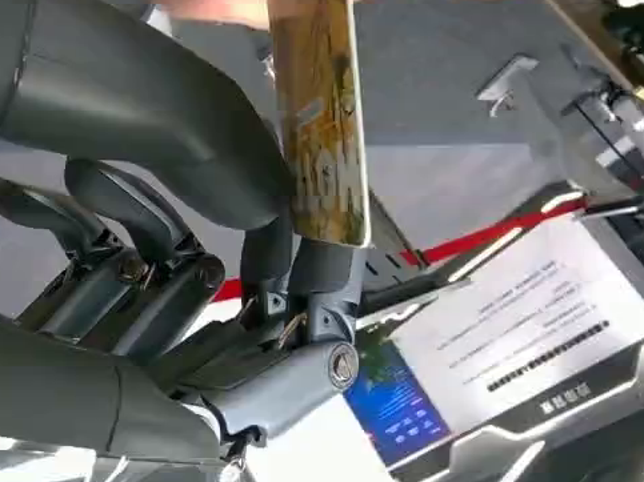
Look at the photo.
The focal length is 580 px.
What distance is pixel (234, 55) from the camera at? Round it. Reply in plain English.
The camera sees pixel (234, 55) at a depth of 5 ft.

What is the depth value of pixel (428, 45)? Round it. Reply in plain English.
Measured from the camera, pixel (428, 45) is 8 ft away.

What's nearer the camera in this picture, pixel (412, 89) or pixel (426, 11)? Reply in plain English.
Of pixel (412, 89) and pixel (426, 11), the shallower in depth is pixel (426, 11).

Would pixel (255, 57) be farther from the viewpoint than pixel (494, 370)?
No

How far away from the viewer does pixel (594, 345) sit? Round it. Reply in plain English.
Along the camera's viewing axis, pixel (594, 345) is 23 ft out.

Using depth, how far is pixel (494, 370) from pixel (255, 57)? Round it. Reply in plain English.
Straight-line distance, pixel (494, 370) to pixel (255, 57): 22 ft.

